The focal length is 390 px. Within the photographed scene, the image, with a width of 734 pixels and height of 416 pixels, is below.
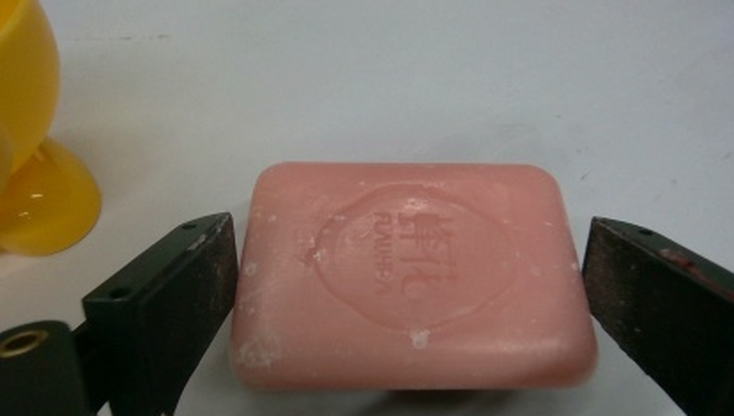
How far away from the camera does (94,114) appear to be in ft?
0.449

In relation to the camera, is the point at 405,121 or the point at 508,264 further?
the point at 405,121

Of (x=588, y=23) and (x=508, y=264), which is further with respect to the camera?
(x=588, y=23)

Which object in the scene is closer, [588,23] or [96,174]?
[96,174]

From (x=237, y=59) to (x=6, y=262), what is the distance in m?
0.100

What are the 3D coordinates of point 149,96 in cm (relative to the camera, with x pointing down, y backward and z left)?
(-4.1, -14.1, 8.0)

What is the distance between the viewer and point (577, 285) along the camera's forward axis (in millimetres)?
76

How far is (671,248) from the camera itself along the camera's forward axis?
0.071 meters

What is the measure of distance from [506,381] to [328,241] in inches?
1.68

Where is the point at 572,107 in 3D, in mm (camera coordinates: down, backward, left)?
(-38, -144, -78)

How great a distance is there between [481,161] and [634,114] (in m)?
0.066

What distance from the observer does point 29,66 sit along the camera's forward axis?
77mm

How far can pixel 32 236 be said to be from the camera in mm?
107

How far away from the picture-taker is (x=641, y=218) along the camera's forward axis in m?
0.123

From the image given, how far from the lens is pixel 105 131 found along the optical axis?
0.133 m

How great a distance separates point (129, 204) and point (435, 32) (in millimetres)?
133

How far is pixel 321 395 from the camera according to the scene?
3.82 inches
